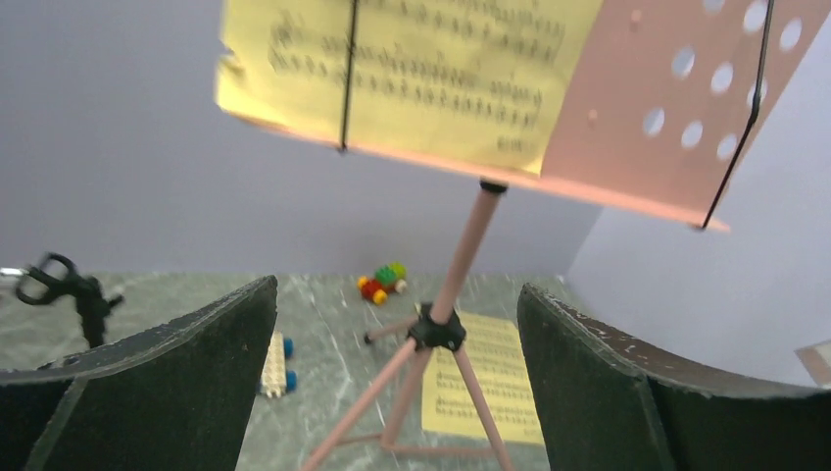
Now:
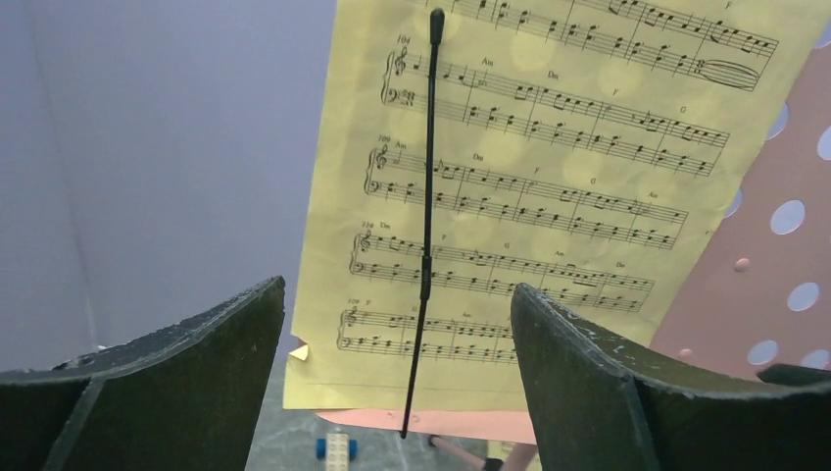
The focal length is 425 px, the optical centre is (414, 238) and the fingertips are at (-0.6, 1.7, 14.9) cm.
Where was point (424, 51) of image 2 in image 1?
out of view
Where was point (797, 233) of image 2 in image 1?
out of view
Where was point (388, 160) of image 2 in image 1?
out of view
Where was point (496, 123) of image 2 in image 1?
out of view
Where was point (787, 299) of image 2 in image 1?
[672, 62]
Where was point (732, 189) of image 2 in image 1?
out of view
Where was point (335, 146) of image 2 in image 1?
out of view
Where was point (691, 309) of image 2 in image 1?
[595, 64]
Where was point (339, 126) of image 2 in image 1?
out of view
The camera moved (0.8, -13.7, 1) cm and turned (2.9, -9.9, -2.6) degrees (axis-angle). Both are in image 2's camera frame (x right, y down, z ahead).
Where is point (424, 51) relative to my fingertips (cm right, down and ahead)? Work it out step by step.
Match in image 1: out of view, so can't triangulate
Depth by eye ≈ 17.5 cm
Right of the camera = (x - centre x) × depth / focal length = (424 - 414) × 17.5 / 425 = 0.4 cm
Down from the camera = (y - centre y) × depth / focal length = (51 - 238) × 17.5 / 425 = -7.7 cm
Offset = (right, down, depth) - fingertips = (0.4, -7.7, 17.5) - (-0.6, 1.7, 14.9) = (1.0, -9.4, 2.6) cm
Between the fingers? no
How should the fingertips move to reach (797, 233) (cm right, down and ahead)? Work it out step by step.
Match in image 1: out of view, so can't triangulate
Depth by eye ≈ 23.5 cm
Right of the camera ≈ 21.5 cm
Down from the camera ≈ -0.3 cm
Offset = (right, down, depth) - fingertips = (21.5, -0.3, 23.5) - (-0.6, 1.7, 14.9) = (22.1, -2.0, 8.6) cm
Between the fingers? no
